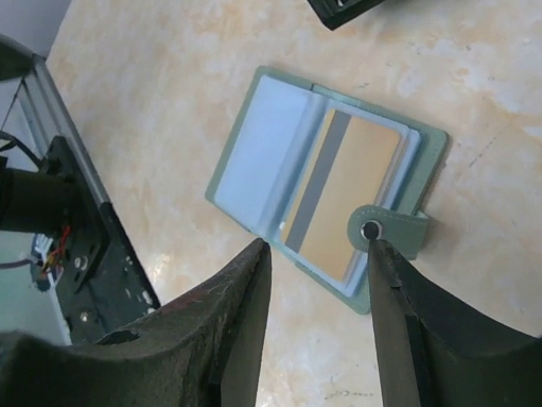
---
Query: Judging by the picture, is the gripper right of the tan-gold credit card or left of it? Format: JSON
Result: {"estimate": "left"}
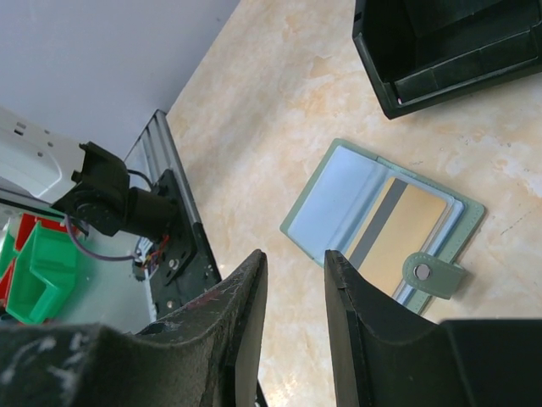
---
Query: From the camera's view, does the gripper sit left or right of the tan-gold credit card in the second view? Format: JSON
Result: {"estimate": "left"}
